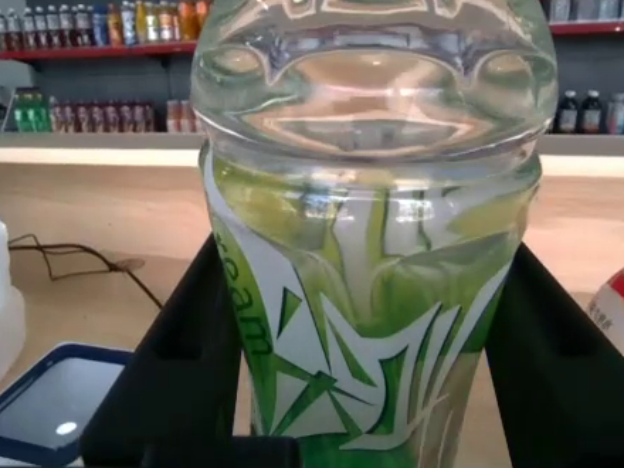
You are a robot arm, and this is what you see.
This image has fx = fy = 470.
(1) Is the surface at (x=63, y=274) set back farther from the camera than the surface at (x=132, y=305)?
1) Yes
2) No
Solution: 1) Yes
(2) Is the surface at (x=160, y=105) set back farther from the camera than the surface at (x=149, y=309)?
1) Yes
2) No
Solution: 1) Yes
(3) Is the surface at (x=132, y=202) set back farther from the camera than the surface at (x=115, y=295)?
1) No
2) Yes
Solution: 2) Yes
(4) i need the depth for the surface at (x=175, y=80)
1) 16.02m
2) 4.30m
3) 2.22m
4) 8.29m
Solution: 3) 2.22m
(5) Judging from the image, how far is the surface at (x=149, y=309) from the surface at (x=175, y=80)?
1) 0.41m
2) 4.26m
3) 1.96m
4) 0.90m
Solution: 3) 1.96m
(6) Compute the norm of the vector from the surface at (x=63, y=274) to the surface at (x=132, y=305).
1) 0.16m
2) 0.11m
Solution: 1) 0.16m
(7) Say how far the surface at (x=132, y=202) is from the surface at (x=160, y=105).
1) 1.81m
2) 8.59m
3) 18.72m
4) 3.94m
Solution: 1) 1.81m
